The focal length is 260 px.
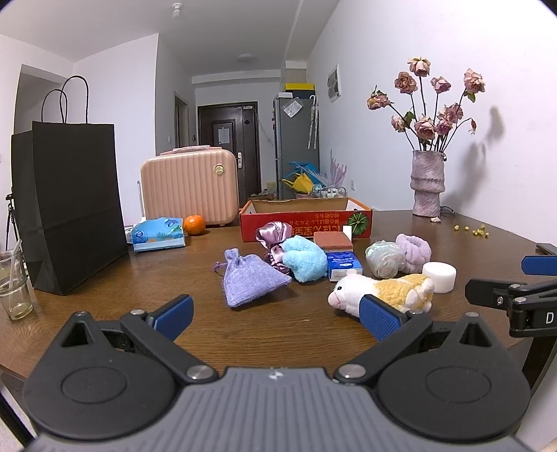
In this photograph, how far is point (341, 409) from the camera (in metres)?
0.045

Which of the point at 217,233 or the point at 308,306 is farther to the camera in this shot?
the point at 217,233

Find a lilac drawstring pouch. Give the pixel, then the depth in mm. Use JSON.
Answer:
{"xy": [249, 282], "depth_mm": 357}

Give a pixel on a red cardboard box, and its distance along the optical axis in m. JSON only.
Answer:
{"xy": [303, 217], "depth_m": 0.614}

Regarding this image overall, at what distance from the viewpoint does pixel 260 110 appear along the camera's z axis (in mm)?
4631

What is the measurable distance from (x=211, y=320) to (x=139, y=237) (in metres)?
0.360

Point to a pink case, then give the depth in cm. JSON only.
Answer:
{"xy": [190, 188], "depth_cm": 74.4}

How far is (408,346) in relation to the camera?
2.74 inches

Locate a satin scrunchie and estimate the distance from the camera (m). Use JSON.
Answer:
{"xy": [273, 235], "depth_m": 0.460}

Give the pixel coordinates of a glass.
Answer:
(14, 289)

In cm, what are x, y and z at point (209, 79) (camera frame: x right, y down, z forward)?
(-126.3, -287.8, 415.0)

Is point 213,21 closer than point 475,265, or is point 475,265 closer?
point 475,265

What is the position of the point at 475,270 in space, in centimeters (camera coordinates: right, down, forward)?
(38.5, 7.3, 39.6)

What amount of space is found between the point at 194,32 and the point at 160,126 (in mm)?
1307

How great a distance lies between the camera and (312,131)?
3190mm

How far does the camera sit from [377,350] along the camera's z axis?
0.068m

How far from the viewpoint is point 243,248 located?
0.591 meters

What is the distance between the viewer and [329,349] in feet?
0.847

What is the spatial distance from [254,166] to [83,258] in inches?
186.69

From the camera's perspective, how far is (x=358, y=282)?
1.004 ft

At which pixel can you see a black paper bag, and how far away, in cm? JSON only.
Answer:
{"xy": [70, 205], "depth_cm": 38.3}

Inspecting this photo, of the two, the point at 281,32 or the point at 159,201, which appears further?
the point at 281,32

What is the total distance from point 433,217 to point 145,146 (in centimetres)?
290.1
